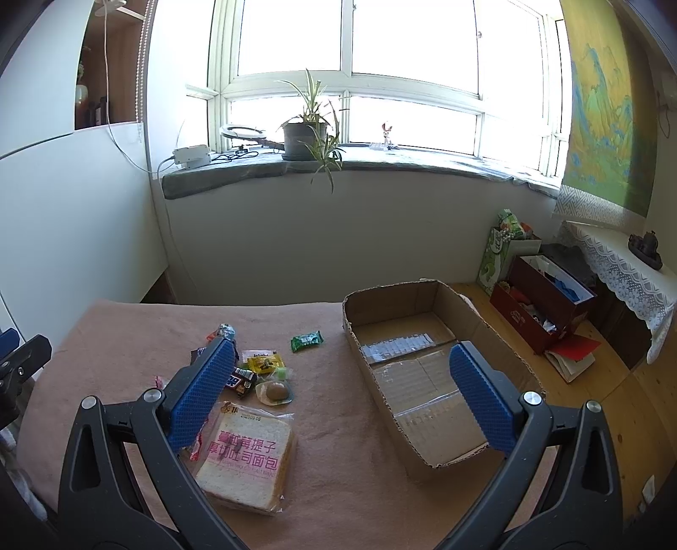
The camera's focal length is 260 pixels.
[request] What's the range from the camera to the bagged bread slice at [246, 458]?
[reply] 17.8 centimetres
[request] Is the gap between the camera and the green candy at [306, 340] smaller than 20 centimetres?
[reply] No
[request] the depth at the cardboard box at [499, 351]?
[reply] 27.2 centimetres
[request] depth from camera for point [315, 96]
[reply] 63.8 centimetres
[request] Checking: how far is point [418, 259] from my camera right now?
[reply] 88.1 centimetres
[request] Looking at this photo, what's the depth of point [164, 232]?
[reply] 73.1 centimetres
[request] Camera-to-point [289, 180] range?
[reply] 70.6 centimetres
